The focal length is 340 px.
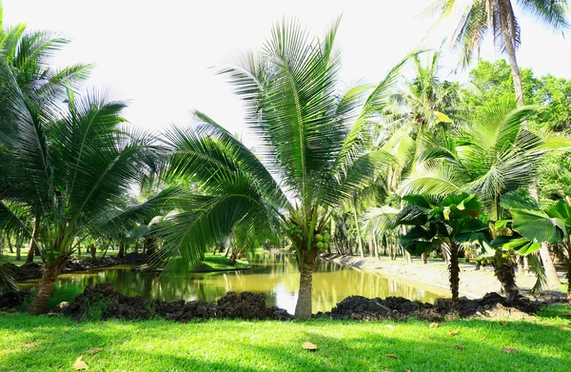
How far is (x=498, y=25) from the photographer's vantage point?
11742 millimetres

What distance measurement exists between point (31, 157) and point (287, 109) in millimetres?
4921

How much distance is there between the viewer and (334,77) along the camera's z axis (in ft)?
19.9

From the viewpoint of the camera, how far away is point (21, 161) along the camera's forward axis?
653 centimetres

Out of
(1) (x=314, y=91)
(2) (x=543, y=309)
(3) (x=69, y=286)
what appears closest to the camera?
(1) (x=314, y=91)

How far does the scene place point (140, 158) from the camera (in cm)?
678

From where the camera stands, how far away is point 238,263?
93.1ft

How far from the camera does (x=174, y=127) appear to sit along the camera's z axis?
599 centimetres

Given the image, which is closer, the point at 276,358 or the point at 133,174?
the point at 276,358

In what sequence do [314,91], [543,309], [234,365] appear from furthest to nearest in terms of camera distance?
[543,309] → [314,91] → [234,365]

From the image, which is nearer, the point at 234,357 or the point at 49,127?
the point at 234,357

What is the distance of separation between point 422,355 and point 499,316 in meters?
3.47

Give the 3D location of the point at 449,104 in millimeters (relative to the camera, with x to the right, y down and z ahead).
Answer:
(9411, -4692, 19641)

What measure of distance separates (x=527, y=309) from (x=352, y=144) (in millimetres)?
4805

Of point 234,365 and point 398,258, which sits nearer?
point 234,365

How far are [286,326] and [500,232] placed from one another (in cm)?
458

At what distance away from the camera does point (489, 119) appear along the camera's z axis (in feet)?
21.2

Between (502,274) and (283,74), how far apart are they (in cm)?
619

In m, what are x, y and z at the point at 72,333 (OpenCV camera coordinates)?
(-2.93, 2.03, 4.71)

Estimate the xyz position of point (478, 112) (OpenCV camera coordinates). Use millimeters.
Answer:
(3869, -1471, 6879)

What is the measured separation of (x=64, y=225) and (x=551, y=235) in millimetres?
8556

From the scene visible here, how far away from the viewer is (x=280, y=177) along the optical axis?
6648mm

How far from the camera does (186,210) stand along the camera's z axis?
6.19 metres
